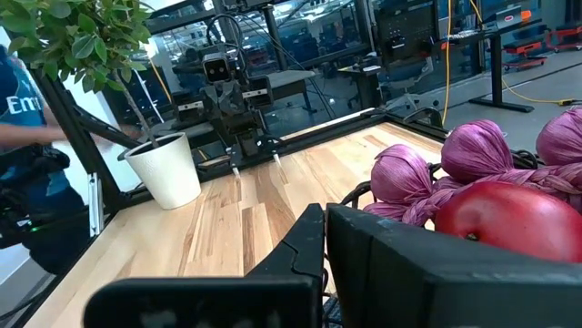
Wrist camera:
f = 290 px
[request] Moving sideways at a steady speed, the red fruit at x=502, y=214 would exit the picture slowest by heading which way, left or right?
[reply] Left.
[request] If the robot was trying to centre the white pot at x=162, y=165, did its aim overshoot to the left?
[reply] No.
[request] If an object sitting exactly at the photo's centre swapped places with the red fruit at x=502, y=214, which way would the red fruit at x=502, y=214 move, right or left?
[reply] Left.
